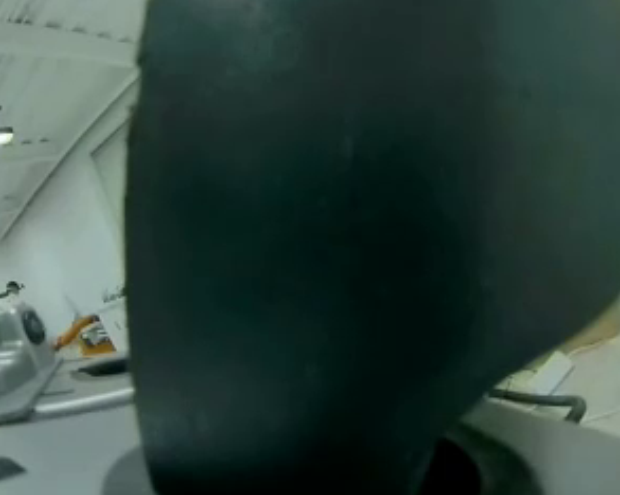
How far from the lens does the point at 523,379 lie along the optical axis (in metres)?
1.056

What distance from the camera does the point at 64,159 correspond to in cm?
345.1

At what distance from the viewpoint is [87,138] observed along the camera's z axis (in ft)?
10.579

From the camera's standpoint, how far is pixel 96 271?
3.670 m

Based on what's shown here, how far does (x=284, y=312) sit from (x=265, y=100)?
27mm

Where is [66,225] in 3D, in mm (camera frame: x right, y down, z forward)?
(-3236, -226, 3703)

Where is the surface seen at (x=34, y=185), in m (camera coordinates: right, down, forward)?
(-3.837, -0.766, 3.641)

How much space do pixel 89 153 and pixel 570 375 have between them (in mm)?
4531

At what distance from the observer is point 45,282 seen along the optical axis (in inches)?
166.72

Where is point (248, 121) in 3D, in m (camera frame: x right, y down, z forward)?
(-0.008, -0.016, 0.038)

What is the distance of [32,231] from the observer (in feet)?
13.367

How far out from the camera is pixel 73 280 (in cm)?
391.3

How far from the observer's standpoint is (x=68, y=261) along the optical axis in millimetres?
3861

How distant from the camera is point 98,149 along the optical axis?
10.865 ft
